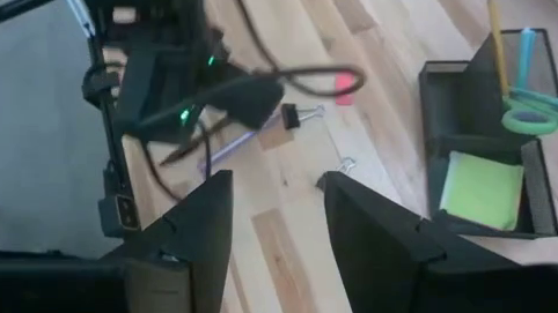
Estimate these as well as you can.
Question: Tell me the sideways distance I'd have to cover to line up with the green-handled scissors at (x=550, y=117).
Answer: Looks like 255 mm to the right.

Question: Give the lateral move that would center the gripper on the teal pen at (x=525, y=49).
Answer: My estimate is 283 mm to the right.

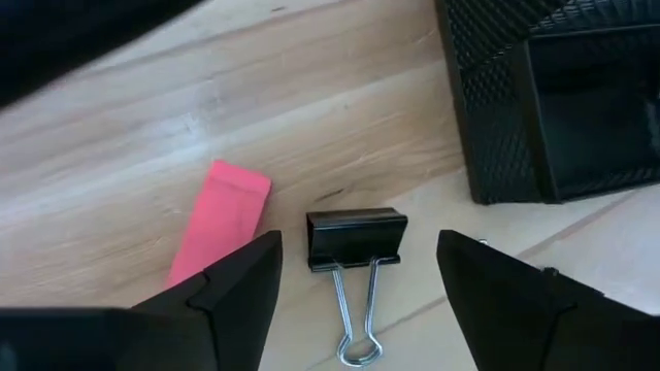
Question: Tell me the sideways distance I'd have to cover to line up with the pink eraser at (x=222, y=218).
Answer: Looks like 47 mm to the left.

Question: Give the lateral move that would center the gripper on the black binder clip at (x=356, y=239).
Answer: My estimate is 2 mm to the left.

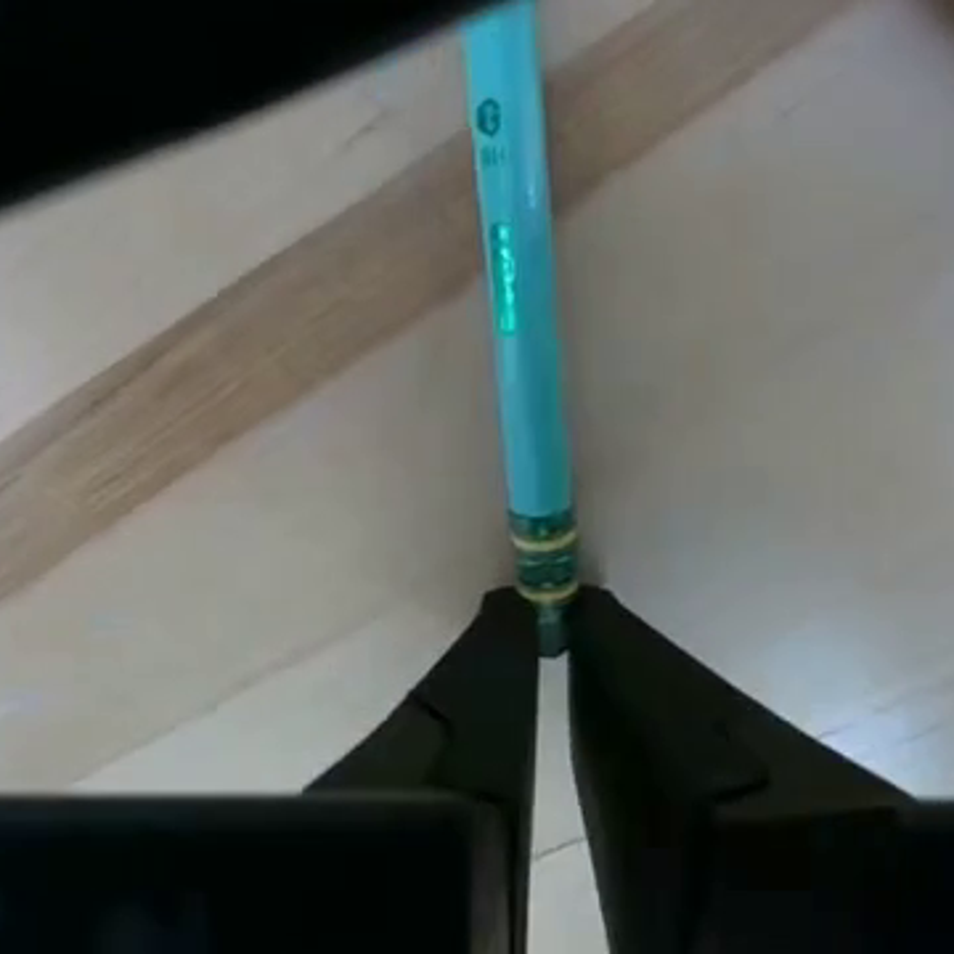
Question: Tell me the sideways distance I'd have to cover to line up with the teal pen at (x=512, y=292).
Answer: Looks like 7 mm to the left.

